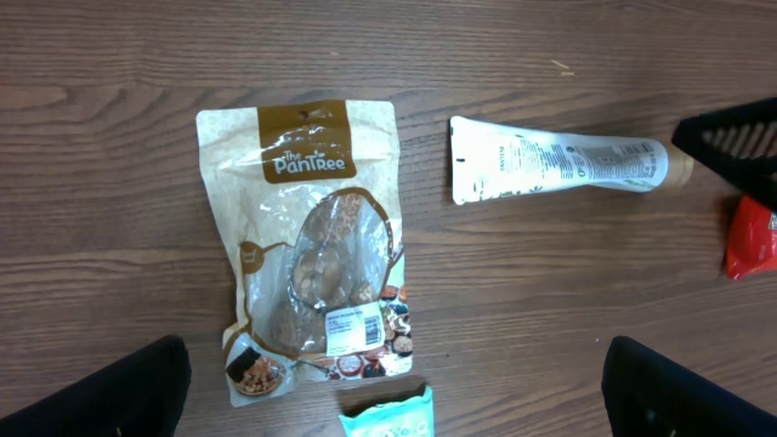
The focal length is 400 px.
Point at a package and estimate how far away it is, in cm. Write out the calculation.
Location: (300, 159)
Endpoints: (295, 106), (318, 380)
Apparent size = √((318 − 295)² + (380 − 106)²) = 275 px
Real size ≈ 21.7 cm
Depth = focal length × real size ÷ apparent size = 400 × 21.7 ÷ 275 = 31.6 cm
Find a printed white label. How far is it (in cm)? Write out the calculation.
Location: (355, 323)
Endpoints: (326, 335), (382, 323)
Apparent size = √((382 − 326)² + (335 − 323)²) = 57 px
Real size ≈ 4.6 cm
Depth = focal length × real size ÷ apparent size = 400 × 4.6 ÷ 57 = 32.3 cm
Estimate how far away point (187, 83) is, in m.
0.30
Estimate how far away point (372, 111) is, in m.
0.33
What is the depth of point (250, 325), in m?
0.29
